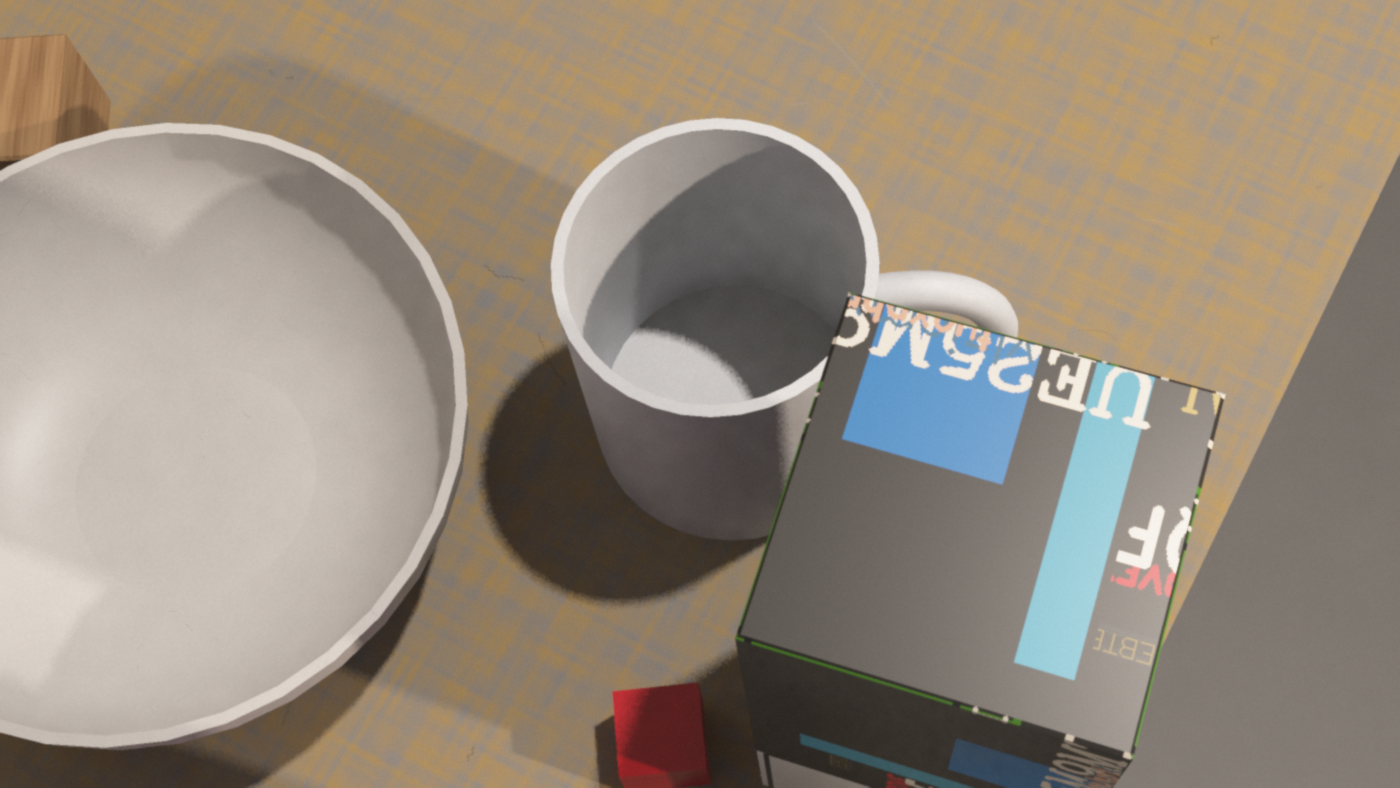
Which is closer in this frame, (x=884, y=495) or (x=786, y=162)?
(x=884, y=495)

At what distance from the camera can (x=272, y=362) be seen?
582 millimetres

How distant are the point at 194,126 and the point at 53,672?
0.505 ft

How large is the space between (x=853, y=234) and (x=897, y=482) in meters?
0.153

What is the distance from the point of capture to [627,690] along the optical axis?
20.53 inches

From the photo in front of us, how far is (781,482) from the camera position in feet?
1.706

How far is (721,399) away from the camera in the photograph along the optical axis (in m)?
0.570

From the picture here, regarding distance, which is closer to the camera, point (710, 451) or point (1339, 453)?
point (710, 451)

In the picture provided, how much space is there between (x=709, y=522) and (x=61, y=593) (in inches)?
7.21

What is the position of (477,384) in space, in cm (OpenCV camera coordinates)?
(-6.5, -0.3, 58.0)

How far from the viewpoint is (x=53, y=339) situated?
58.0 centimetres

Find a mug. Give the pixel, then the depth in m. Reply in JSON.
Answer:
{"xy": [720, 311], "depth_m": 0.580}

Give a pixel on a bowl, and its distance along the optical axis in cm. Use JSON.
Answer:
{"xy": [208, 430], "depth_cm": 57.6}

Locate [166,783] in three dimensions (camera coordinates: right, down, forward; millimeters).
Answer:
(-145, 106, 543)

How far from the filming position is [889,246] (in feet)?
1.930

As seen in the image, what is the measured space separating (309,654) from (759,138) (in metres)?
0.181

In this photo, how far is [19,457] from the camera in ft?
1.879

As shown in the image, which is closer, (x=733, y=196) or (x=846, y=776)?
(x=846, y=776)

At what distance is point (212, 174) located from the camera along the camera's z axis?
56.7 centimetres
